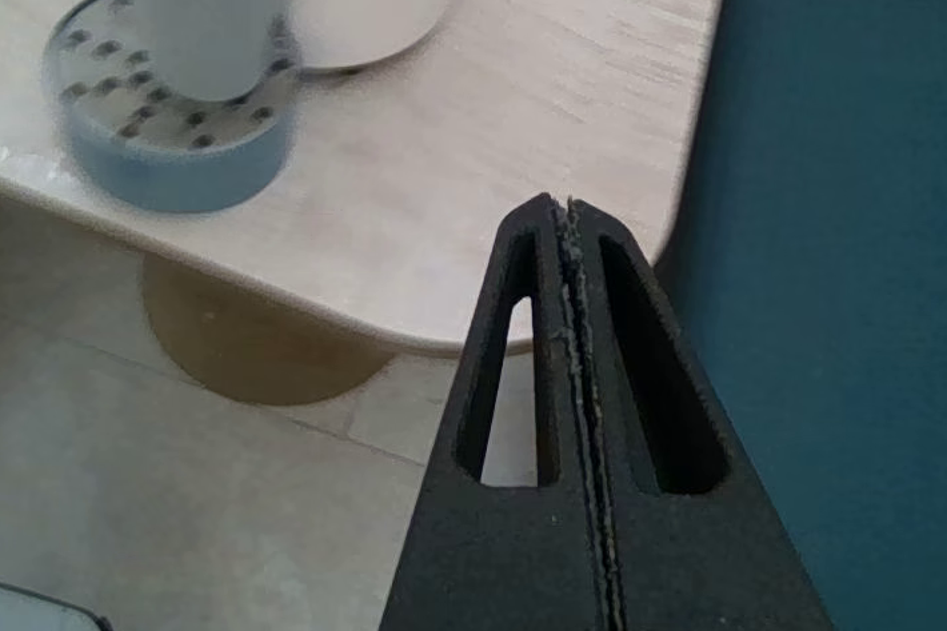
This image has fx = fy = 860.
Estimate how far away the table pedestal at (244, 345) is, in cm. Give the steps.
Real size: about 30.7 cm
Edges: (144, 305), (350, 389)
Size in pixels = sqrt((350 - 144)^2 + (389 - 305)^2) = 222 px
Depth = focal length * real size / size in pixels = 860 * 30.7 / 222 = 118.9 cm
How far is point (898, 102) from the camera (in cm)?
112.9
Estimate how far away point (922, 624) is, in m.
0.758
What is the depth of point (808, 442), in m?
0.827
